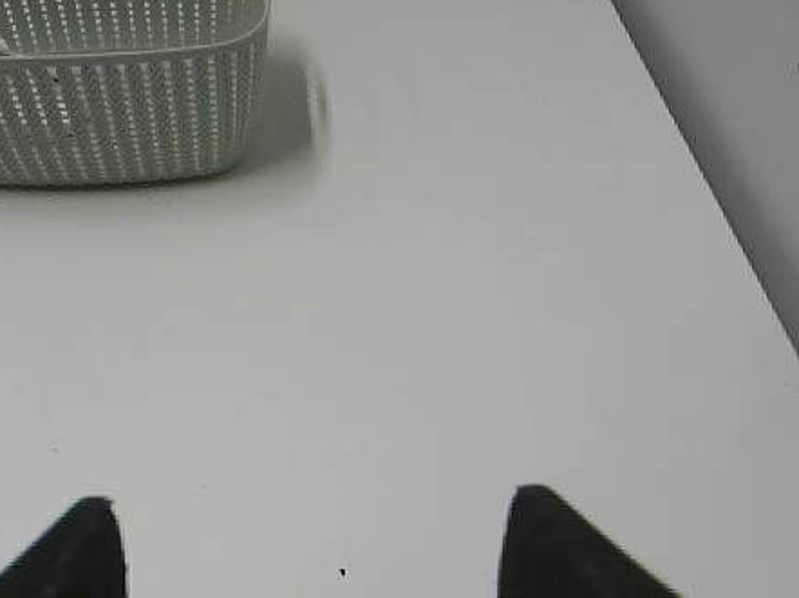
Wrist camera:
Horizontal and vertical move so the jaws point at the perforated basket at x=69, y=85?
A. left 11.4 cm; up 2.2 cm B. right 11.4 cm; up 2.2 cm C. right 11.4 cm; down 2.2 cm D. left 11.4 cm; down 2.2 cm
A
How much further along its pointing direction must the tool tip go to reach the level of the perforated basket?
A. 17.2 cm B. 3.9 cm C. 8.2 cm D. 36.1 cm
D
